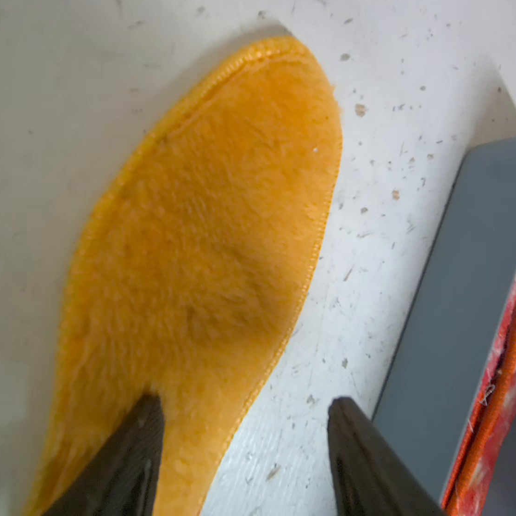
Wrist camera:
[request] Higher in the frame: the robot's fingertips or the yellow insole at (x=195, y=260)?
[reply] The yellow insole at (x=195, y=260).
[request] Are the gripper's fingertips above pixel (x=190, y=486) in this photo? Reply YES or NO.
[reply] YES.
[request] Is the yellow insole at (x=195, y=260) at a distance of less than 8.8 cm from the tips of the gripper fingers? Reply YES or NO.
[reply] YES.
